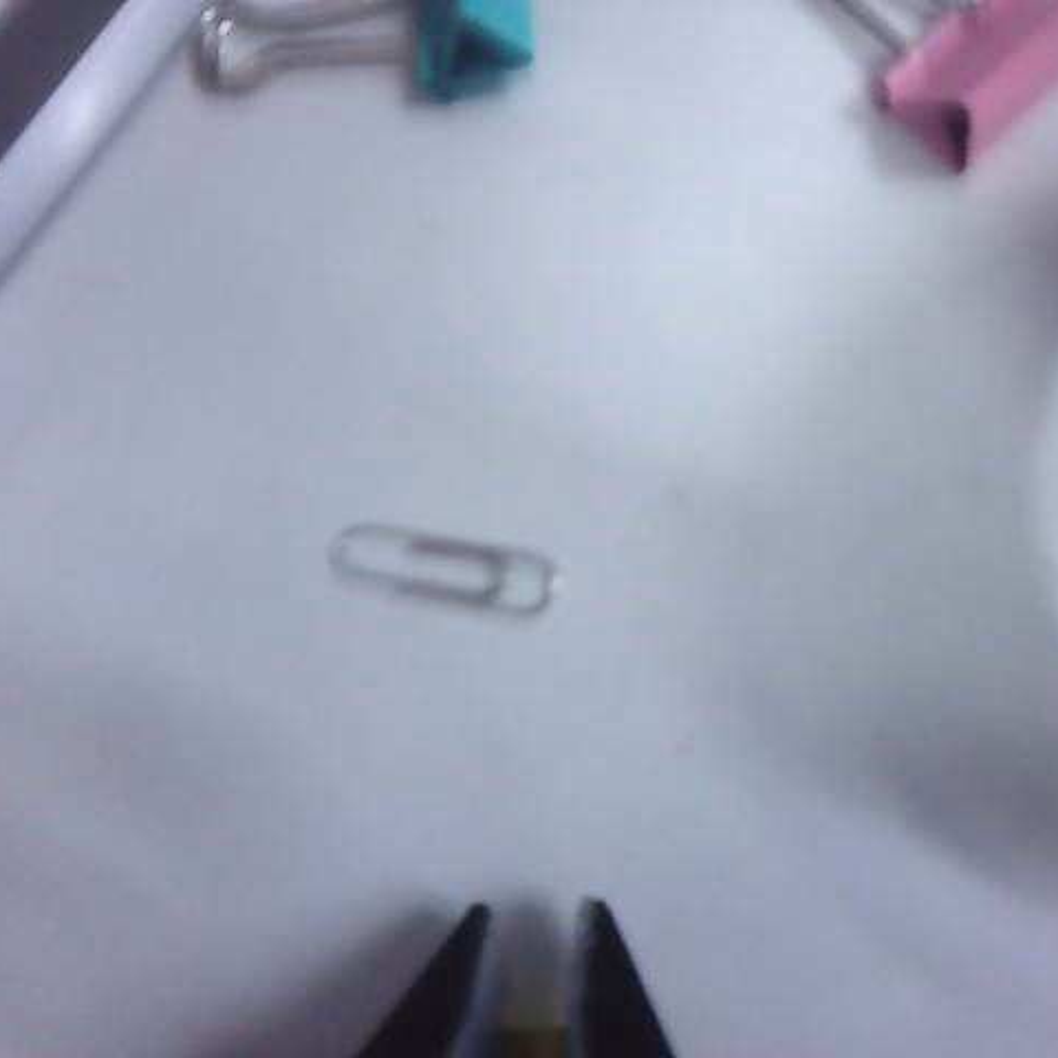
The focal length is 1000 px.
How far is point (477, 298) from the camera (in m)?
0.13
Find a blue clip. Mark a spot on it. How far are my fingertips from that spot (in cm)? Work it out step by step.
Where the fingertips would meet: at (544, 932), depth ≈ 9.5 cm
Blue clip: at (474, 42), depth ≈ 13.2 cm
Forward = object depth − fingertip depth = 13.2 − 9.5 = 3.7 cm
Right of the fingertips ≈ -1.3 cm
Down from the fingertips ≈ -10.2 cm
Straight-line distance = √(forward² + right² + down²) = √(3.7² + (-1.3)² + (-10.2)²) = 10.9 cm
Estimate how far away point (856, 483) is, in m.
0.12
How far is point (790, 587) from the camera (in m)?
0.12
